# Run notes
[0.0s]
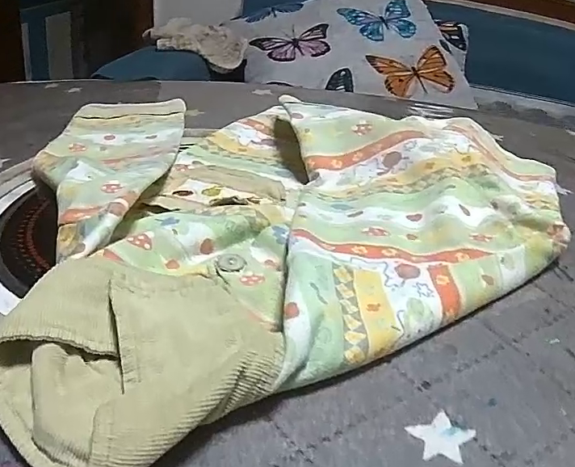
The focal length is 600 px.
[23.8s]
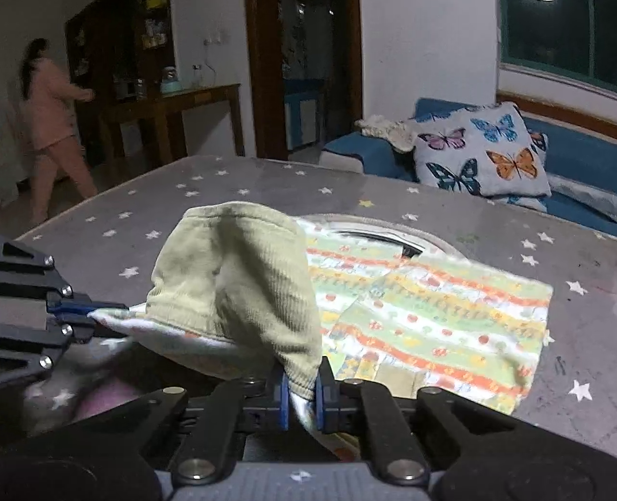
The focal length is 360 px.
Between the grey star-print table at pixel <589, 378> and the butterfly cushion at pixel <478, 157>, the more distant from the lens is the butterfly cushion.
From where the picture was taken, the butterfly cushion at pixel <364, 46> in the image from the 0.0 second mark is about 62.6 inches away.
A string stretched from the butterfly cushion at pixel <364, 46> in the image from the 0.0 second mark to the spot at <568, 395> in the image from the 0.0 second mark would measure 58.6 inches.
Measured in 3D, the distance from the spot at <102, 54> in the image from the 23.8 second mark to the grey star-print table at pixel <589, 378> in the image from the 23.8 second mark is 188.9 inches.
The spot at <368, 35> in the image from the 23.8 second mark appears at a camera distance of 66.6 inches.
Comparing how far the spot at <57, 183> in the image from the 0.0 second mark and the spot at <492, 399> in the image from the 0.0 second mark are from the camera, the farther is the spot at <57, 183> in the image from the 0.0 second mark.
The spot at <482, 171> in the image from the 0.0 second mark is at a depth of 14.8 inches.
